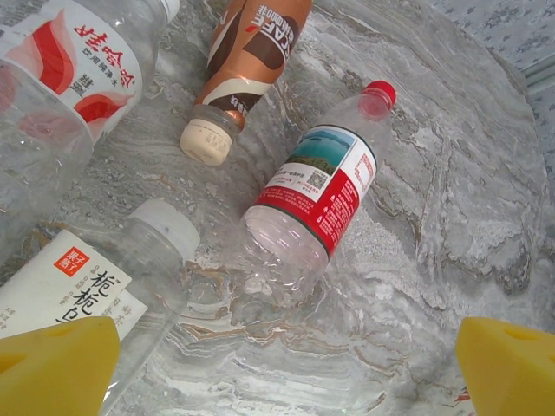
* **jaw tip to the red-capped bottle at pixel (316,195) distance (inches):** 5.3
